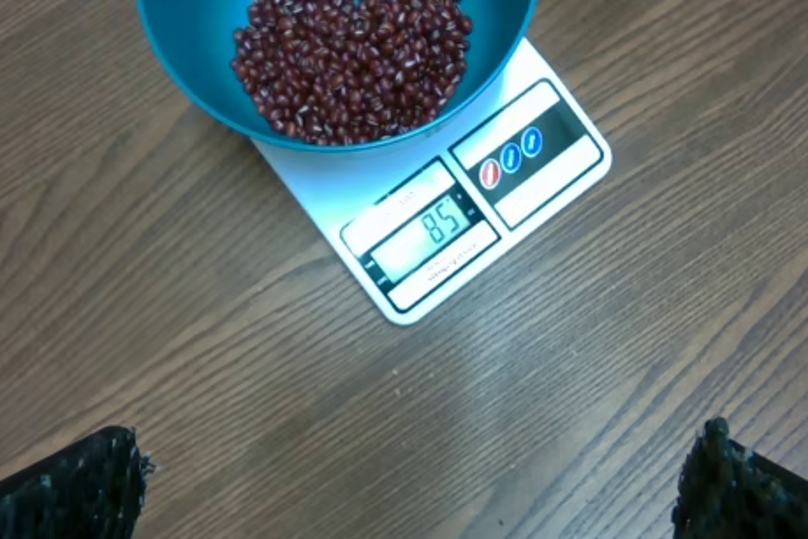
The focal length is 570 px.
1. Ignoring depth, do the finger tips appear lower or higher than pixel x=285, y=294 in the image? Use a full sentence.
The finger tips are lower in the image.
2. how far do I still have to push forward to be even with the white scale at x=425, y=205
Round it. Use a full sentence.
The forward distance from the fingertips along the approach axis to the white scale at x=425, y=205 is 21cm.
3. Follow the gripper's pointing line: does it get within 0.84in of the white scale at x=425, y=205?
No.
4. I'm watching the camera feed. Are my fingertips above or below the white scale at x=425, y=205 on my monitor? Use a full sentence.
In the image, the fingertips are below the white scale at x=425, y=205.
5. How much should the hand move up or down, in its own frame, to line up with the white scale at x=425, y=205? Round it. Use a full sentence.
The up/down move of the end effector in its own frame that lines it up with the white scale at x=425, y=205 is 4cm down.
